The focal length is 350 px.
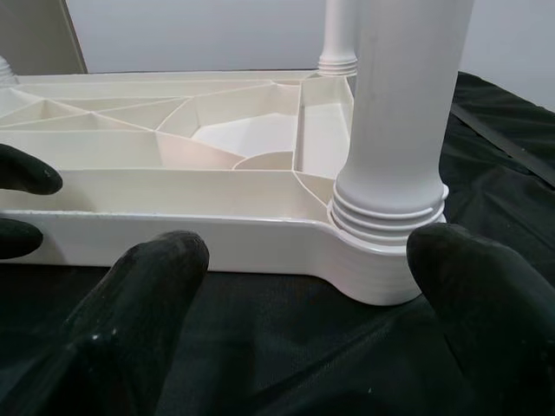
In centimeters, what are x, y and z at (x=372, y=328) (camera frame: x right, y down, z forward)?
(4.1, 5.4, 15.0)

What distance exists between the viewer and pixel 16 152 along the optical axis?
187mm

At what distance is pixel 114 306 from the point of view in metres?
0.061

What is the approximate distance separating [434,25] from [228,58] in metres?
0.519

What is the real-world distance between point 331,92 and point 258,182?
25.0 centimetres

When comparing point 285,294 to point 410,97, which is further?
point 285,294

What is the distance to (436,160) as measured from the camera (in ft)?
0.431

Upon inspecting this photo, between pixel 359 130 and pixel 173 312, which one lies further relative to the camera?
pixel 359 130

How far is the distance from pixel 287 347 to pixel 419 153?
3.66 inches

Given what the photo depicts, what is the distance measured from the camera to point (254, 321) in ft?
0.517

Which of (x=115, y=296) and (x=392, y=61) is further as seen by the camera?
(x=392, y=61)

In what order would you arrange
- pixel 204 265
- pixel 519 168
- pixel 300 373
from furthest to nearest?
pixel 519 168 → pixel 300 373 → pixel 204 265

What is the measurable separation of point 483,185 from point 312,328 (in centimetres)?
18.6

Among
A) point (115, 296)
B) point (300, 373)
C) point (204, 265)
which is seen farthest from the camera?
point (300, 373)

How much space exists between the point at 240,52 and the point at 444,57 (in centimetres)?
51.0

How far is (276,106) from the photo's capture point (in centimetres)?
38.2

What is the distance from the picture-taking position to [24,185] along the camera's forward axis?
0.609 ft

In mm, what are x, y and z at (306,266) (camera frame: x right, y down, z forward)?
(14, 31, 173)

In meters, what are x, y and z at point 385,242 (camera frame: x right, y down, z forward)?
(0.043, 0.016, 0.140)

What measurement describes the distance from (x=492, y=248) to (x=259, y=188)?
0.403 feet

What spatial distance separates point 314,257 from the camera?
16.7cm

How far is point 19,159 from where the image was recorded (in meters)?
0.185

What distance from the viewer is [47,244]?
0.181 m
